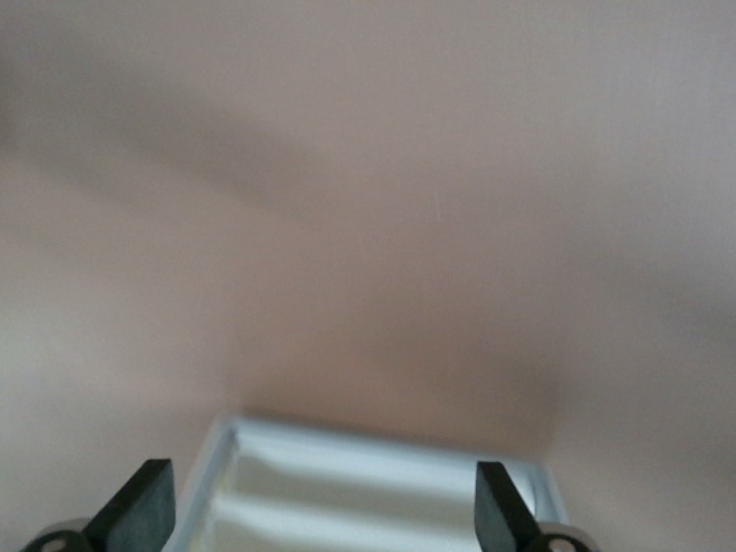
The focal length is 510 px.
### camera to the spot at pixel (542,450) distance pls
Answer in centimeters. Use a full sentence.
The spot at pixel (542,450) appears at a camera distance of 43.2 cm.

### What distance is the spot at pixel (723,193) from the camera at, in centimeters? Use a full sentence.
Relative to the camera, the spot at pixel (723,193) sits at a depth of 32.4 cm.

### Which one is less deep in the scene, the spot at pixel (542,296) or the spot at pixel (575,17)? Use a full sentence.
Measured from the camera, the closer of the spot at pixel (542,296) and the spot at pixel (575,17) is the spot at pixel (575,17).

### How far off is the spot at pixel (164,210) from whoever took this picture, in centimeters? Use a full sentence.
The spot at pixel (164,210) has a depth from the camera of 35.9 cm.

